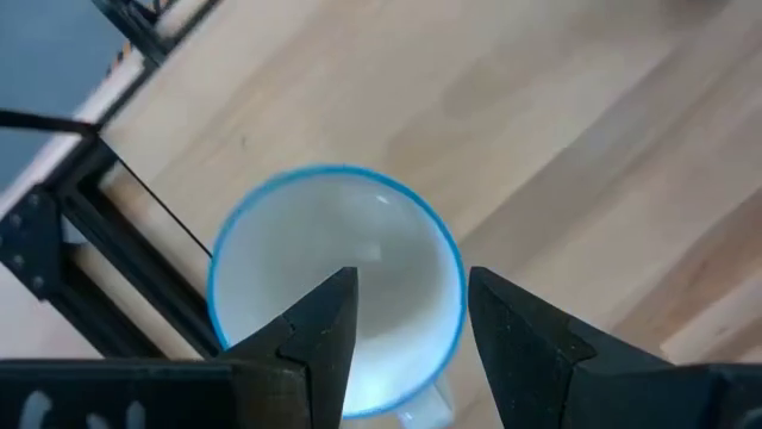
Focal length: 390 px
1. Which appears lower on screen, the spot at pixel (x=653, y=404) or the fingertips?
The spot at pixel (x=653, y=404) is lower in the image.
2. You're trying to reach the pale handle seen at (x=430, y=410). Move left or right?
I'd say right.
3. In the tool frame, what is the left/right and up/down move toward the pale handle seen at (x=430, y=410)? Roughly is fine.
The gripper should go 2 centimeters right and 17 centimeters down.
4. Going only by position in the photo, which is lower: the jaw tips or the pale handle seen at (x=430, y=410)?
The pale handle seen at (x=430, y=410) is lower in the photo.
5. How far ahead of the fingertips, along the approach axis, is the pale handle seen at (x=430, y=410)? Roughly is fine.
Around 12 centimeters forward.
